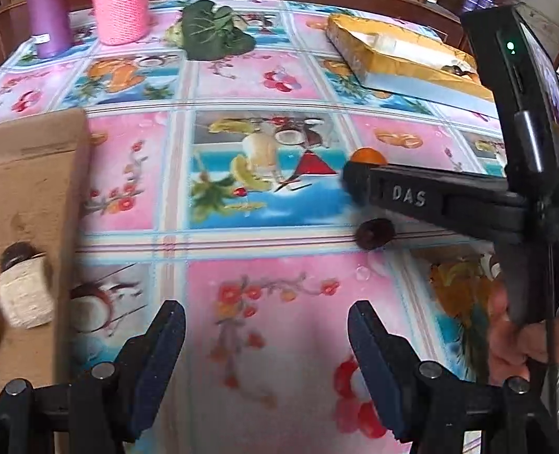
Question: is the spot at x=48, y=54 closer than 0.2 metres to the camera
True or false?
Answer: False.

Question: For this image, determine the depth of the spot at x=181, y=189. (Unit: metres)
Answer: I'd estimate 0.211 metres.

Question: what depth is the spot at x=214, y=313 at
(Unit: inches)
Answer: Depth: 6.4 inches.

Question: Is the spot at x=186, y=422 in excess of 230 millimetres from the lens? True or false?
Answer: False.

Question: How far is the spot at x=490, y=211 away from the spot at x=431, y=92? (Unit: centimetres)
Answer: roughly 31.3 centimetres

